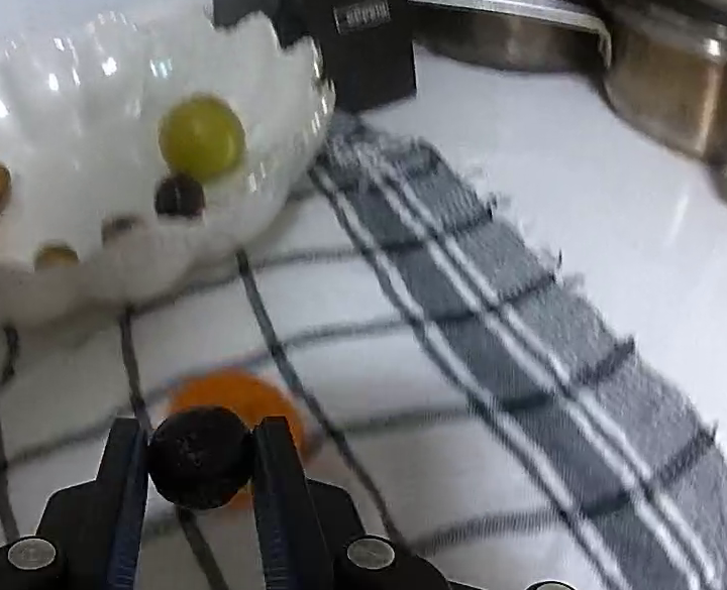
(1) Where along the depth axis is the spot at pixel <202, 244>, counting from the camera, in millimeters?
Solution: Somewhere near 235 mm.
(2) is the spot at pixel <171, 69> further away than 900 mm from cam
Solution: Nope.
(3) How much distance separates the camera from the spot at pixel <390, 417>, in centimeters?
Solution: Estimated at 22.9 cm.
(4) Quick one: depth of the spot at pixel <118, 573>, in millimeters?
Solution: Approximately 76 mm.
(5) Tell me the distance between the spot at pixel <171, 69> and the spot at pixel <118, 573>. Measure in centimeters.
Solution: 36.6 cm
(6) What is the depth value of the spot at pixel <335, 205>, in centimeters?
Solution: Around 32.6 cm.
